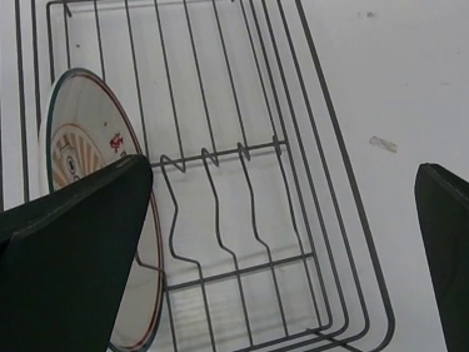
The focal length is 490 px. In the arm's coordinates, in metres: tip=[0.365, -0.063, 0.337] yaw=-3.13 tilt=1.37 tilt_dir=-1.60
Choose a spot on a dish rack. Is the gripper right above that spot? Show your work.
Dish rack: at (176, 4)
Where the gripper would land: (219, 300)
Error right in the image ≈ -0.075 m
Error up in the image ≈ 0.307 m
Image right, in the arm's axes = (cos(yaw), sin(yaw)) = (cos(-3.13), sin(-3.13)) = (-1.000, -0.012)
Image up, in the arm's axes = (-sin(yaw), cos(yaw)) = (0.012, -1.000)
Move = error right × image right + error up × image up = -0.075 × (-1.000, -0.012) + 0.307 × (0.012, -1.000) = (0.079, -0.306) m
Target = tip + move = (0.365, -0.063) + (0.079, -0.306) = (0.444, -0.369) m
Length of the move = √(0.079² + (-0.306)²) = 0.316 m
Lined up (within 0.02 m)? 0.316 ≥ 0.02, so no
